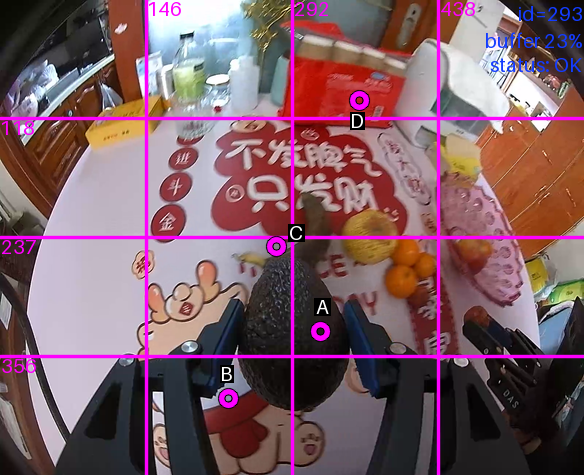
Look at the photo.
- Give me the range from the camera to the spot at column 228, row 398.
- Its depth is about 19.9 cm.
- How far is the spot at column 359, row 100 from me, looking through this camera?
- I'd say 38.7 cm.
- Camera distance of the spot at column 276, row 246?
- Somewhere near 29.0 cm.
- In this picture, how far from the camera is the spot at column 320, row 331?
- That's 8.6 cm.
